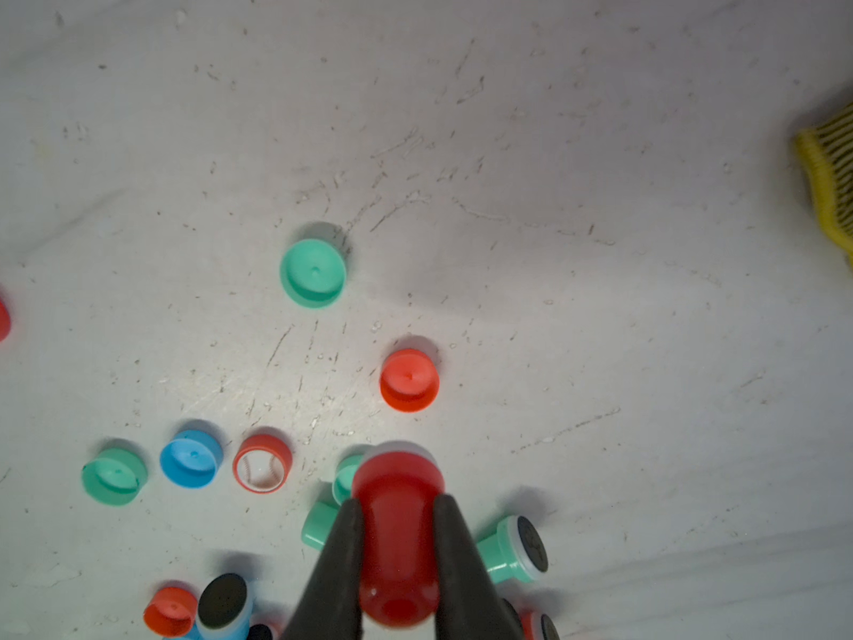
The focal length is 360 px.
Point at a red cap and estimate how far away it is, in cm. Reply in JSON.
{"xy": [410, 381], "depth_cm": 16.4}
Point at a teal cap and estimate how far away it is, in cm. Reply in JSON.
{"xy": [314, 272], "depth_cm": 14.8}
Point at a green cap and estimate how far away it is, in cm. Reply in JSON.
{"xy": [321, 516], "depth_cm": 17.4}
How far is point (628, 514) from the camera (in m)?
0.191
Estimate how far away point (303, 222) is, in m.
0.144
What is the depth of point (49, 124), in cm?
13.3
